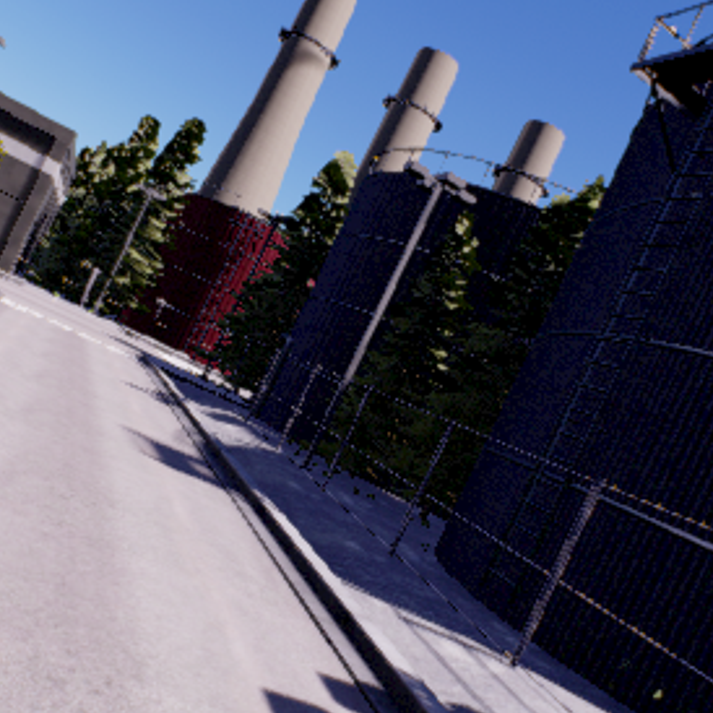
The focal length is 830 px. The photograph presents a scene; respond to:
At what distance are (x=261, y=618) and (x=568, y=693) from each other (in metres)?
5.70

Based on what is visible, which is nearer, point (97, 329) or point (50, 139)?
point (97, 329)

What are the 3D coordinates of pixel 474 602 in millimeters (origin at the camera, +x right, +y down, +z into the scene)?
(2355, 4961, 16589)

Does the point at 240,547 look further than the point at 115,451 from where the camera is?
No

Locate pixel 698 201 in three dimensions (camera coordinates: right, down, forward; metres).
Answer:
(6.43, -2.89, 16.01)

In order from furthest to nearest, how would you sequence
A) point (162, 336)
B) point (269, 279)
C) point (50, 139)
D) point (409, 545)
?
point (162, 336) → point (50, 139) → point (269, 279) → point (409, 545)

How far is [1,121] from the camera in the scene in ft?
187

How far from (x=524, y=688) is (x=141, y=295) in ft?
181

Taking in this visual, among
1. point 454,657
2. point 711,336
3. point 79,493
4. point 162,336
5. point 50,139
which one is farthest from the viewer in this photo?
point 162,336

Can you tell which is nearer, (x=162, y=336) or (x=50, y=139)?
(x=50, y=139)

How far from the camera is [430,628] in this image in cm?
1295

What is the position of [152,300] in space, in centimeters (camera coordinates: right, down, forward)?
(-1664, -442, 6731)

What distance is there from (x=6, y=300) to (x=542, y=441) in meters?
28.3

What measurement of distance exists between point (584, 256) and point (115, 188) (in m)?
51.7

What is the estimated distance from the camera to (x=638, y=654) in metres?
13.8

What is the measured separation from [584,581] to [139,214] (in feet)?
186

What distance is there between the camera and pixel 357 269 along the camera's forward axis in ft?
116

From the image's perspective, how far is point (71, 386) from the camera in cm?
2054

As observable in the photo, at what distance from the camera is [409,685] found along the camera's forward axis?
8.63 m

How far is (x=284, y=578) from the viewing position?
38.5 ft

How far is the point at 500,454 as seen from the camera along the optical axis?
1897 centimetres

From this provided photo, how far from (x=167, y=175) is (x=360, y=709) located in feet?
198

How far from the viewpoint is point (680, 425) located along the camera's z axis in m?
14.8
